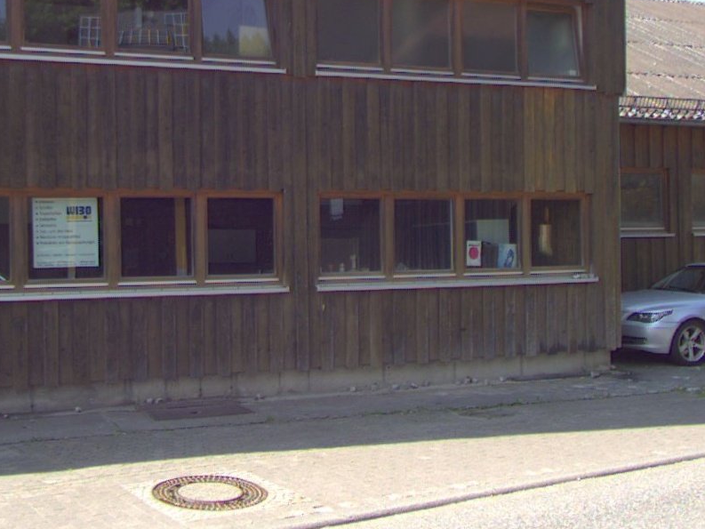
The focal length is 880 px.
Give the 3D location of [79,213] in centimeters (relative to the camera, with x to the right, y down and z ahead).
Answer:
(-294, -53, 912)

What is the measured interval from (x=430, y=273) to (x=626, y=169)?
751cm

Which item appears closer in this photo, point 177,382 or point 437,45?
point 177,382

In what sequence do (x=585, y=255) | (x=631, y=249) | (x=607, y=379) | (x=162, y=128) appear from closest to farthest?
(x=162, y=128) → (x=607, y=379) → (x=585, y=255) → (x=631, y=249)

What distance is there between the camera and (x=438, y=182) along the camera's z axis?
36.2ft

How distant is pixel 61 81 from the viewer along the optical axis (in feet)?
28.6

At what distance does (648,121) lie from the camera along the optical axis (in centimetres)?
1605

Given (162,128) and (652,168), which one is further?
(652,168)

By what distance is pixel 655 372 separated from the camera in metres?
11.8

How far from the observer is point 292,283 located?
10.1m

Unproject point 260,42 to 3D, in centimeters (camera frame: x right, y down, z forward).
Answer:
(-108, -247, 1006)

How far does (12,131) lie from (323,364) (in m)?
4.39

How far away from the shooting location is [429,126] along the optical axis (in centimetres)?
1094

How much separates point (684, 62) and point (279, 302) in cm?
1243

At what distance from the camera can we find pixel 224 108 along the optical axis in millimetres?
9648

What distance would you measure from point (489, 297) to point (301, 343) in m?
2.66

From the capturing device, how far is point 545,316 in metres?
11.8

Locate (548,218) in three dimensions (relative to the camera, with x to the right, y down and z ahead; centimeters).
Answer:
(265, -62, 1275)

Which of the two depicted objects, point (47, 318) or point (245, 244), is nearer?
point (47, 318)

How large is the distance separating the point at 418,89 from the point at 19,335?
18.1 feet

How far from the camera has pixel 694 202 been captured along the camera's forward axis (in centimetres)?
1851

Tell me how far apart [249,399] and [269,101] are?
3222 mm

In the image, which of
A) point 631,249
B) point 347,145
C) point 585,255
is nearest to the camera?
point 347,145
